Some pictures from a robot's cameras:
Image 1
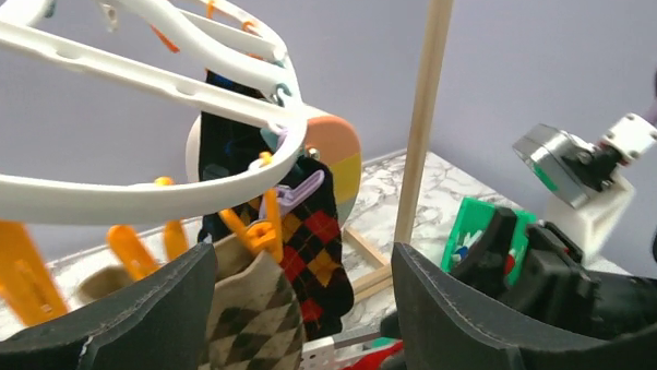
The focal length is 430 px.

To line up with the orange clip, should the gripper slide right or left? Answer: Left.
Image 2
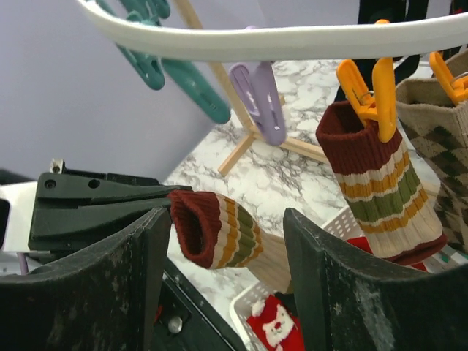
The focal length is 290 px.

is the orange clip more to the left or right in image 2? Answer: Right.
